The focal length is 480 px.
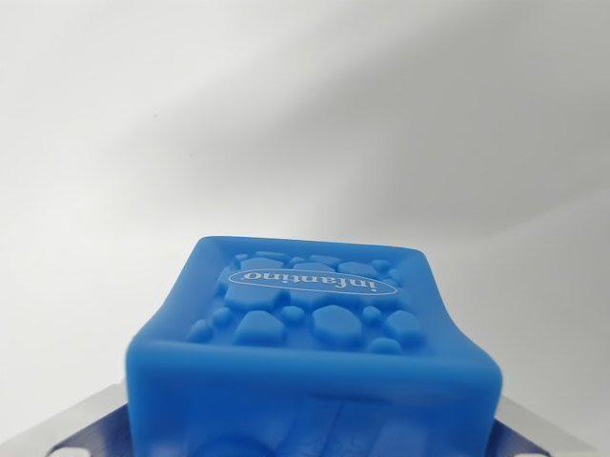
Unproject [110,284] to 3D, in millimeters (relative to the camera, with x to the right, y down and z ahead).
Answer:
(-90, 24, 215)

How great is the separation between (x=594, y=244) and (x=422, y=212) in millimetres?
74

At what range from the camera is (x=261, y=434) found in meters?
0.075

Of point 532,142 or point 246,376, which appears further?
point 532,142

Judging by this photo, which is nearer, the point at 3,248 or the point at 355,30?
the point at 355,30

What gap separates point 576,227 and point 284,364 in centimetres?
17.6

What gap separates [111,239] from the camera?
0.209m

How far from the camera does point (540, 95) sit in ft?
0.618

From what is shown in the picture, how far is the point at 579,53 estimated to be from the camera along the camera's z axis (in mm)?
184

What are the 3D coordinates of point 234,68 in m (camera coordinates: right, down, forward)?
(-0.030, -0.063, 0.187)

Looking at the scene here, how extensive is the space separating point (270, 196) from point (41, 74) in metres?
0.100

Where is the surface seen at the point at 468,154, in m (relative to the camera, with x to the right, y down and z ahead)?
(0.063, -0.030, 0.195)

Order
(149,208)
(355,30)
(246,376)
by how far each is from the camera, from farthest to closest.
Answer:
(149,208)
(355,30)
(246,376)

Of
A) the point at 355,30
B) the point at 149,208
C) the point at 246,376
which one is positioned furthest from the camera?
the point at 149,208

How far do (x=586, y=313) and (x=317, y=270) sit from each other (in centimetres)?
17.1

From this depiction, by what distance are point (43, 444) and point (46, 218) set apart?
0.154 meters

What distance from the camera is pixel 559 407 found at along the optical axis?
0.751 ft

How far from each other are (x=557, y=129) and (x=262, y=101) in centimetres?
11.7

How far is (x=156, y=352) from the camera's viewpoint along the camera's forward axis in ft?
0.234

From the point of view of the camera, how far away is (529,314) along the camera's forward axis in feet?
0.707

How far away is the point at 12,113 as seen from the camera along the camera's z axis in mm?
194

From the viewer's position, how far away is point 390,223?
0.670 feet

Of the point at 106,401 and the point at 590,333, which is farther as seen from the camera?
the point at 590,333
